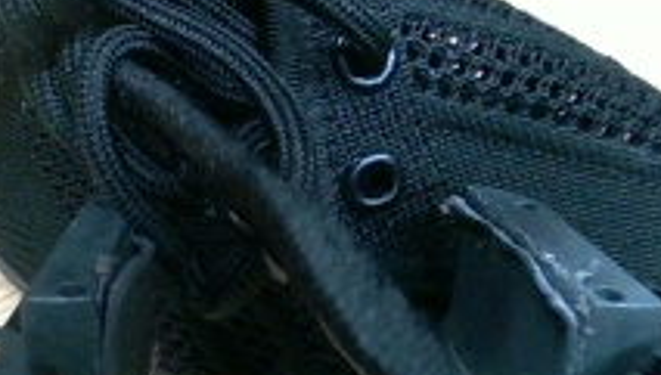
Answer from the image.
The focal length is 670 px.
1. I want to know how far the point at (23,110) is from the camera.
0.104 meters
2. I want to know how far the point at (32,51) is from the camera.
0.092 meters
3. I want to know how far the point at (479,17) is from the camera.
0.112 meters
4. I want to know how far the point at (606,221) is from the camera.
0.122 meters
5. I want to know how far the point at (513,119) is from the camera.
0.114 meters
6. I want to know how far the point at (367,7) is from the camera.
0.104 meters
